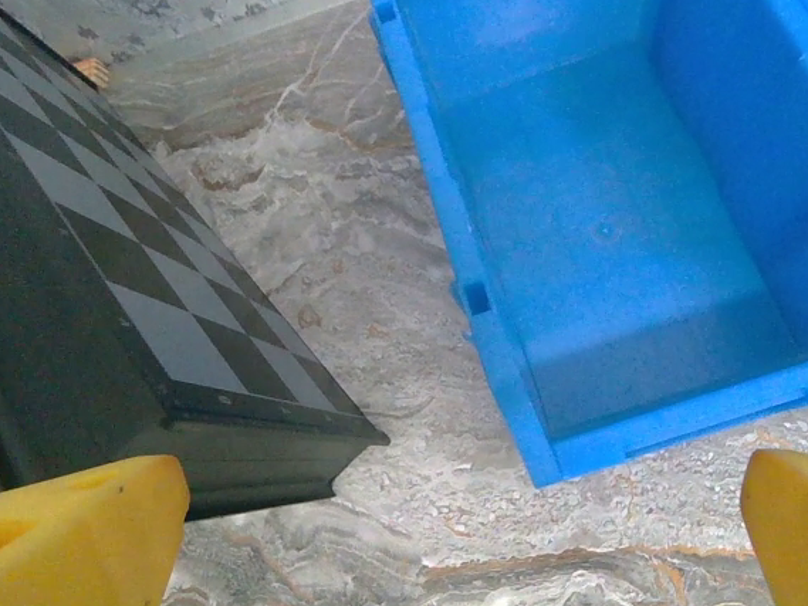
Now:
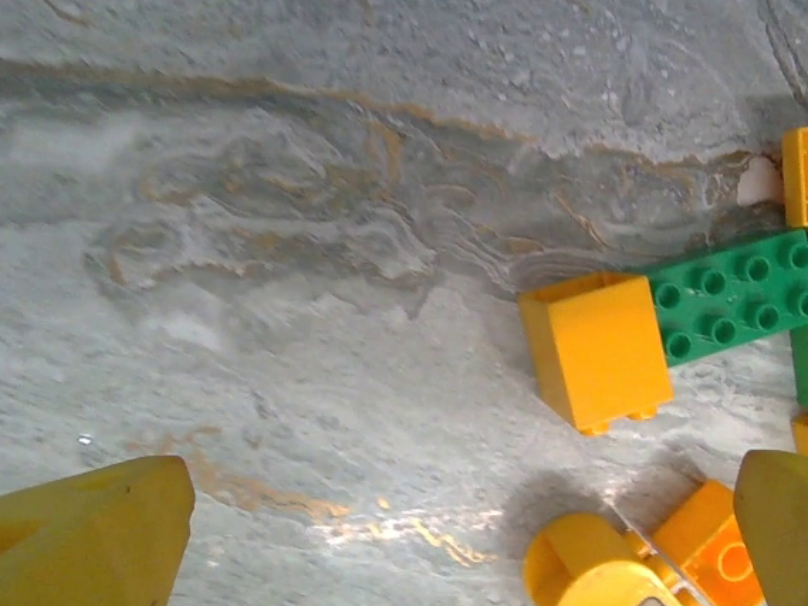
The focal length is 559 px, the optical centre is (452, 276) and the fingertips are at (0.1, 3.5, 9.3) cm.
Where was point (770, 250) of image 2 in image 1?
out of view
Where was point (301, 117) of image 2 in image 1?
[608, 569]
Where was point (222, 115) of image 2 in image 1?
[559, 579]
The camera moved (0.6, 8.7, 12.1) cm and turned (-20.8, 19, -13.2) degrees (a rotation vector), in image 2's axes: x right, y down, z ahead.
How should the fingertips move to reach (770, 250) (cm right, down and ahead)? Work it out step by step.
Same point in image 1: out of view, so can't triangulate
Estimated depth ≈ 18.2 cm
Right of the camera = (x - centre x) * depth / focal length = (770 - 452) * 18.2 / 559 = 10.4 cm
Down from the camera = (y - centre y) * depth / focal length = (250 - 276) * 18.2 / 559 = -0.8 cm
Offset = (right, down, depth) - fingertips = (10.4, -0.8, 18.2) - (0.1, 3.5, 9.3) = (10.3, -4.3, 8.9) cm
Would closing now pinch that exact spot? no
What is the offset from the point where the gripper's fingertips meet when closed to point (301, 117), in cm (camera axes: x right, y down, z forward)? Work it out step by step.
Same point in image 1: (608, 569)
Lens distortion: small
With the camera's turn undone = (608, 569) rotated by (20.8, -19, 13.2) degrees = (372, 344)
Disparity in y = 344 - 117 = 227 px
Pixels from centre = 344 - 276 = 68 px
Depth = (focal length * move down - pixels from centre * move ahead) / disparity = (559 * 8.7 - 68 * 12.1) / 227 = (4863.3 - 822.8) / 227 = 4040.5 / 227 = 17.8 cm
Right of the camera = (x - centre x) * depth / focal length = (301 - 452) * 17.8 / 559 = -4.8 cm
Down from the camera = (y - centre y) * depth / focal length = (117 - 276) * 17.8 / 559 = -5.1 cm
Offset = (right, down, depth) - fingertips = (-4.8, -5.1, 17.8) - (0.1, 3.5, 9.3) = (-4.9, -8.6, 8.5) cm
Would closing now pinch that exact spot? no
